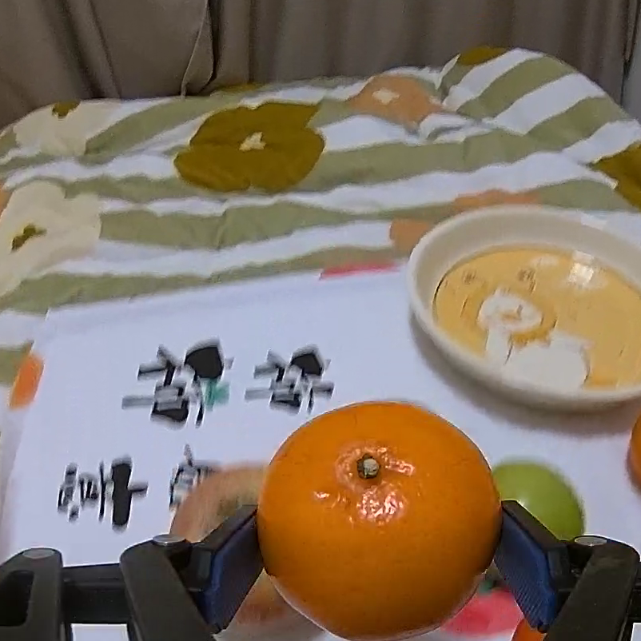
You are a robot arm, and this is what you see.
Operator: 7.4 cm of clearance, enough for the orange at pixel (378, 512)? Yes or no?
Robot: Yes
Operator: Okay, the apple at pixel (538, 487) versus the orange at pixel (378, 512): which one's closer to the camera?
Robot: The orange
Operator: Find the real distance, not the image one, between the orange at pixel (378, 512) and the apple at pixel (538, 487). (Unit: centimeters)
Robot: 15.2 cm
